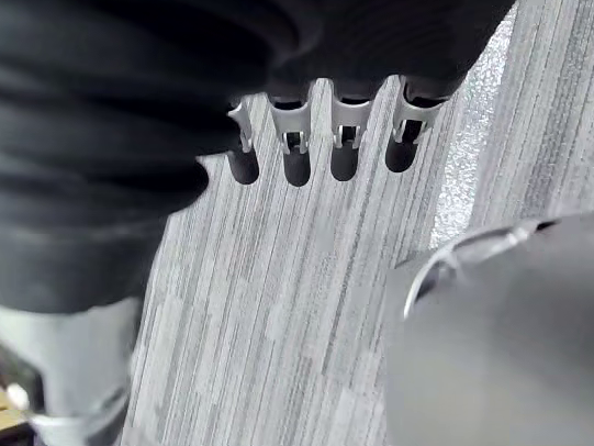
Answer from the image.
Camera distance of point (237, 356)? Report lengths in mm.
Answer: Approx. 733 mm.
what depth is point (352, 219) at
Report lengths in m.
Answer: Approx. 0.635 m.
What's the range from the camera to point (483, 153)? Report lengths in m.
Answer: Approx. 0.542 m.
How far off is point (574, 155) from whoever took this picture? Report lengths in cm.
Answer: Approx. 48.5 cm.
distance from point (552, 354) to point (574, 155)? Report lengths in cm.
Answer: Approx. 52.0 cm.
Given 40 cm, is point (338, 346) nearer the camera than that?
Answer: No.
